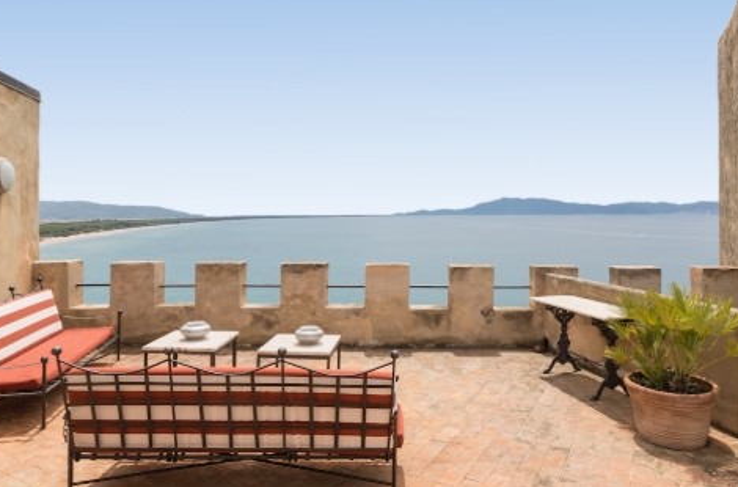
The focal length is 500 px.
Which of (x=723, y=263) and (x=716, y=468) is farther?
(x=723, y=263)

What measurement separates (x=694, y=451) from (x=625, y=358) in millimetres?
991

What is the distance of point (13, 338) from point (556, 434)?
6.44m

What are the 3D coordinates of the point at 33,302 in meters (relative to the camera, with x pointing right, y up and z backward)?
(-4.65, -0.80, -6.98)

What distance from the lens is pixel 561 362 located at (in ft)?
24.3

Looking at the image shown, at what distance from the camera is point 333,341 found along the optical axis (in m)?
6.26

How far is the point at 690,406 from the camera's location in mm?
4860

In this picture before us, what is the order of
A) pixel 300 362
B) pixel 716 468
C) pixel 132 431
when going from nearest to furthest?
pixel 132 431 < pixel 716 468 < pixel 300 362

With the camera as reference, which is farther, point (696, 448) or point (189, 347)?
point (189, 347)

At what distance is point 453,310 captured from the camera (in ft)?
28.3

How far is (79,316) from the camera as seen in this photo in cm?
861

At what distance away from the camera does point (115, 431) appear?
3845mm

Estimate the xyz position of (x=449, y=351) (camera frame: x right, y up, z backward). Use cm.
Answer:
(137, -181, -854)

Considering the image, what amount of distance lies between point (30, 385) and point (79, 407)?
1918mm

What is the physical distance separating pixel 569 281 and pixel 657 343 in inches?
113

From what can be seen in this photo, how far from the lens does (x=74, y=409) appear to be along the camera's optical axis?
3841mm

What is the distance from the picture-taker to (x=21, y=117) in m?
8.36

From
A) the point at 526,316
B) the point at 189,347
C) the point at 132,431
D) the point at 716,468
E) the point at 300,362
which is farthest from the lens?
the point at 526,316

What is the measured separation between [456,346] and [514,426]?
10.8 feet

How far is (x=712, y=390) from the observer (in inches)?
199

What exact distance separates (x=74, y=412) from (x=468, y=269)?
20.6ft

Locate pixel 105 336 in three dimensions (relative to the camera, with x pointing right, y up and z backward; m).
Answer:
(-3.69, -1.30, -7.08)
